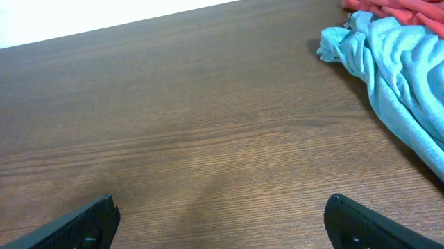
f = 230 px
- the blue shirt @ (399, 76) sideways distance from gripper (cm): 20.0 right
- the blue shirt @ (399, 76) depth along approach from the jaw tips (cm): 17.9
- wrist image vertical delta from the gripper's centerline to the blue shirt @ (399, 76) (cm): 1.6 up
